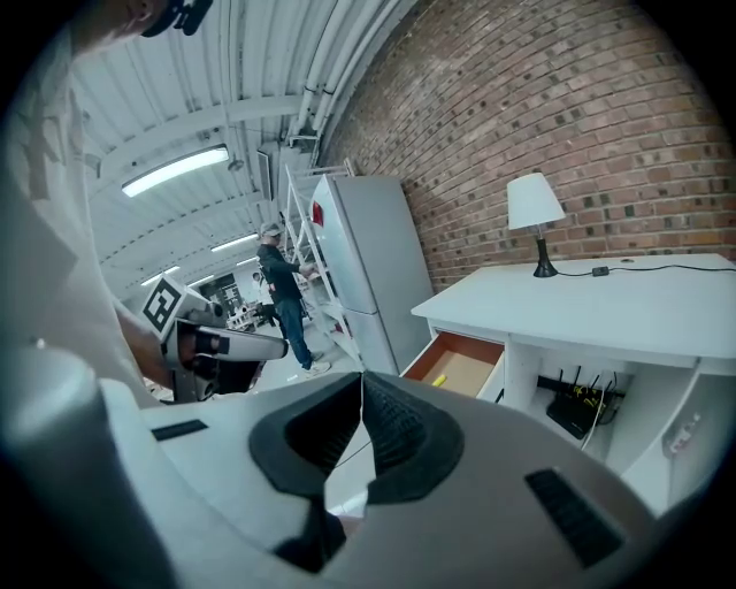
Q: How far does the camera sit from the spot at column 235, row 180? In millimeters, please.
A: 2242 millimeters
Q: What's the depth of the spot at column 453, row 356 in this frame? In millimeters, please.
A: 666 millimeters
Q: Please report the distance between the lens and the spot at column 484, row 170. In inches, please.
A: 27 inches
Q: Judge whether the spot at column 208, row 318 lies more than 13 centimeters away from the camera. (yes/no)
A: yes
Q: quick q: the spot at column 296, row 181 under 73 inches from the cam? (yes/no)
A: yes
